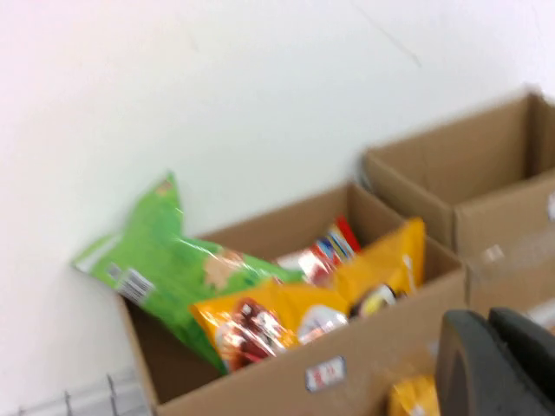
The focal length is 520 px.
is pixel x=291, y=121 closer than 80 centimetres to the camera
Yep.

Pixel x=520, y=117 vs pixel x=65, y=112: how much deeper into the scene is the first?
22.9 centimetres.

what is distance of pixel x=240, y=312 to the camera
46.6 centimetres.

